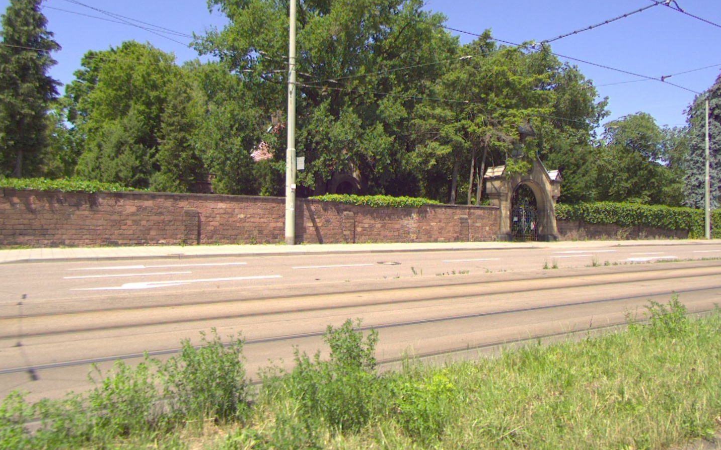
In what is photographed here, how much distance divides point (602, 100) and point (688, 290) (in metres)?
28.7

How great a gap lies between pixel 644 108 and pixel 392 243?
4466cm

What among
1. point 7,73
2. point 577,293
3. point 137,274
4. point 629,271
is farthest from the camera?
point 7,73

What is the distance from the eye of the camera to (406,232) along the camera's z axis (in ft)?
82.7

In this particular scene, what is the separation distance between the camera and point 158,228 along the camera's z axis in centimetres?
1849

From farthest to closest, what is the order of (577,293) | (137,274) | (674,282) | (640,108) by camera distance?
(640,108)
(674,282)
(137,274)
(577,293)

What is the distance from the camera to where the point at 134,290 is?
360 inches

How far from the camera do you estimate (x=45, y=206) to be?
16414 mm

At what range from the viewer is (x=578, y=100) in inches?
1336

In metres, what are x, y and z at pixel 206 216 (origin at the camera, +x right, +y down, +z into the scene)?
(-6.21, -0.33, 19.50)

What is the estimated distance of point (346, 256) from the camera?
16.6 metres

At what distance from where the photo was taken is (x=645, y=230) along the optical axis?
124 ft

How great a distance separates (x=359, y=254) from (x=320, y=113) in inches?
495

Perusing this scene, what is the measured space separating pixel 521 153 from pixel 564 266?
48.6 ft

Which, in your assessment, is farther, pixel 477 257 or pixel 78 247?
pixel 477 257

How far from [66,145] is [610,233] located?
2302 inches

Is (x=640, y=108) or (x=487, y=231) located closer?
(x=487, y=231)

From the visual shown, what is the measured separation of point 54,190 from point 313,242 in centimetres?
966

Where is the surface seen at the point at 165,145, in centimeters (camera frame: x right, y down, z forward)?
(-1687, -665, 4152)

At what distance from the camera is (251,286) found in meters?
10.2

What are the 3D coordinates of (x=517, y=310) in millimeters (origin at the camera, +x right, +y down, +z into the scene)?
(2530, 1328, 8297)

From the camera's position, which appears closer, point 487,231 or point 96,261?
point 96,261

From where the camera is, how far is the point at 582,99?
34456 mm
